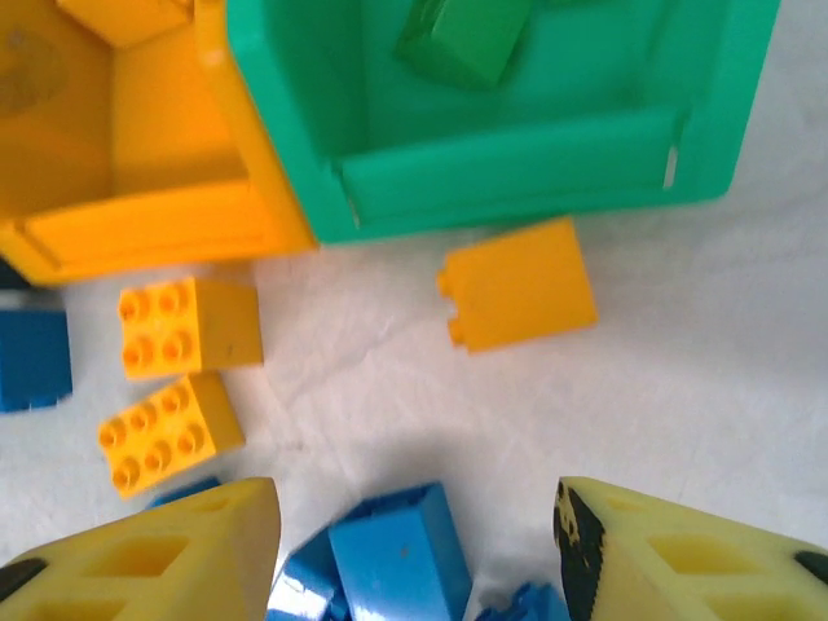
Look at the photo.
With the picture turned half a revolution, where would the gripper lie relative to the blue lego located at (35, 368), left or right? Left.
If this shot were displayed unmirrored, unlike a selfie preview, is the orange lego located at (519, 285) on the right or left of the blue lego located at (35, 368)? Right.
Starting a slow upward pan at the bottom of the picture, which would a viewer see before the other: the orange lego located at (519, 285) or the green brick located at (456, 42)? The orange lego.
